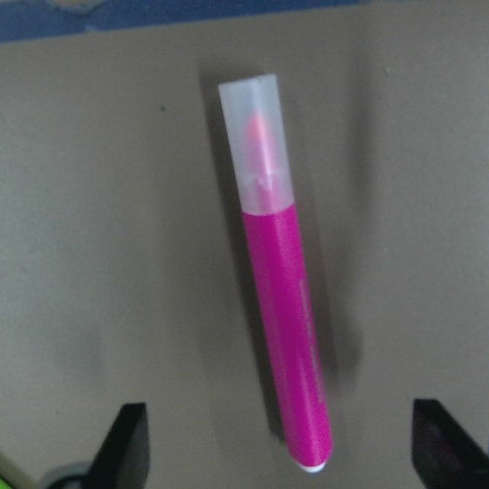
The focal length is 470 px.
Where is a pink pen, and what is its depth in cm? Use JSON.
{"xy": [251, 101], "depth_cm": 12.5}
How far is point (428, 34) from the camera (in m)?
0.125
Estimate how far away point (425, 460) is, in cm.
13.7
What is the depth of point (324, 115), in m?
0.134
